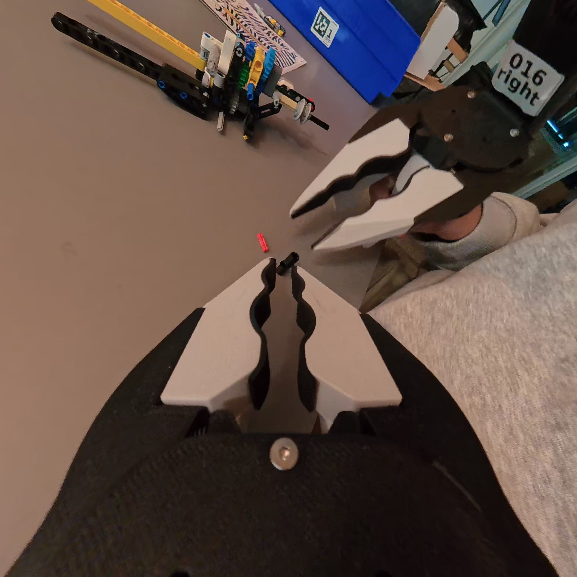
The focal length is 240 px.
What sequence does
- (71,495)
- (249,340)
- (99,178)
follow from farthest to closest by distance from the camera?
(99,178) > (249,340) > (71,495)

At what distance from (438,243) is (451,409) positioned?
0.763 ft

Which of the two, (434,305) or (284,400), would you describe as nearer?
(284,400)

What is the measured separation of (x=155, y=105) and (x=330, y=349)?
23.5 cm

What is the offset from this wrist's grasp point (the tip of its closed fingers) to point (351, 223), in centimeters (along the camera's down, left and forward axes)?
(-2.7, -4.0, 0.1)

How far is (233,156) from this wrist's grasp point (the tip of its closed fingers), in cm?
13.0

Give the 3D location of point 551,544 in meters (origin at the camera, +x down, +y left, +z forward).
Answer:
(0.108, -0.110, 0.102)

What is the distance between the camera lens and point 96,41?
172 mm

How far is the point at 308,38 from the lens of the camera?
41.3 centimetres

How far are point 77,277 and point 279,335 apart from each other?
117mm

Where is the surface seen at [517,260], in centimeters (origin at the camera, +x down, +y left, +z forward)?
(-2.3, -18.4, 19.4)

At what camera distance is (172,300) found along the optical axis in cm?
14.2

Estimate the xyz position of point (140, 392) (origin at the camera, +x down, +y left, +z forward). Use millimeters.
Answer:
(28, 40, 66)

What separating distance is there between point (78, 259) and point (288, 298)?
0.13m

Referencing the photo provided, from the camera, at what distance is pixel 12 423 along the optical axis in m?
0.09

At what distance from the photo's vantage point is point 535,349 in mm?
154

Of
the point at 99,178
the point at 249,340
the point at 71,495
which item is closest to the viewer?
the point at 71,495

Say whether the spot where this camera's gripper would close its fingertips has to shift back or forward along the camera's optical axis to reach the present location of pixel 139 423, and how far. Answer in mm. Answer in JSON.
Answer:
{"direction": "back", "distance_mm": 94}

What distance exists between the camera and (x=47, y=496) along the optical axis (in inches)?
3.60

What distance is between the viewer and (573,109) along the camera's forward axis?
3.71m

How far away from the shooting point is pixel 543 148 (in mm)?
3380

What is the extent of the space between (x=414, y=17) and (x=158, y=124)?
460 mm

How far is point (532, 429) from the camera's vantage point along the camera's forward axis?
129 mm

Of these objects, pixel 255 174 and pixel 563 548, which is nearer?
pixel 563 548

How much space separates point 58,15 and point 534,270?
38.1cm

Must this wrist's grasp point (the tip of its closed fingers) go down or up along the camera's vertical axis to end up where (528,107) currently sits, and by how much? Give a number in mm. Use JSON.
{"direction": "up", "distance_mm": 100}
